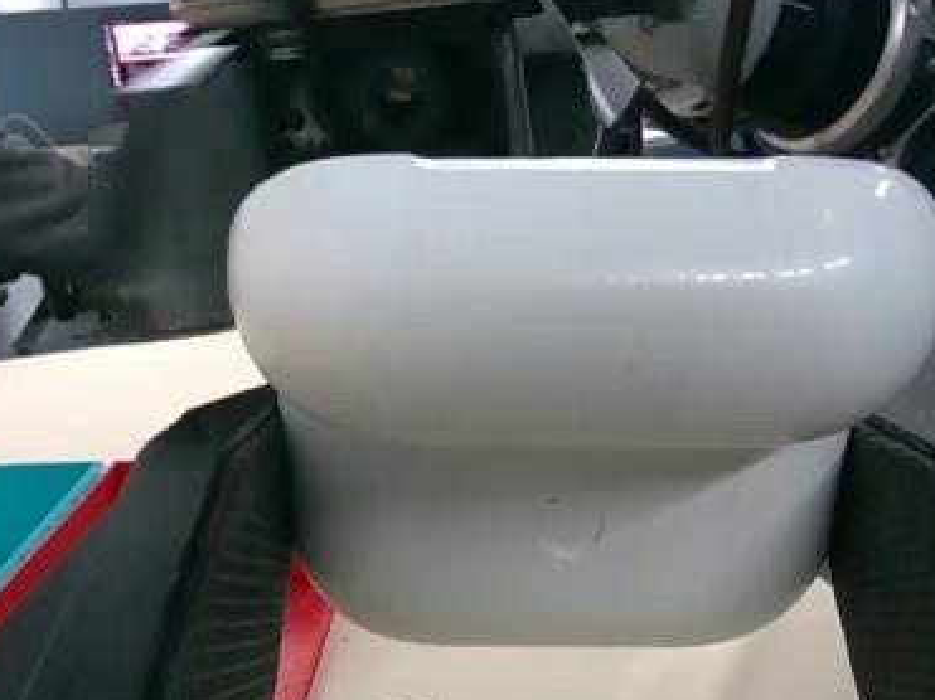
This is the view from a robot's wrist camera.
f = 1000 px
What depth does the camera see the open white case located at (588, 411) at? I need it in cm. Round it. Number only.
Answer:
7
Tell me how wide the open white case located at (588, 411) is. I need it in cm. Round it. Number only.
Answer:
5
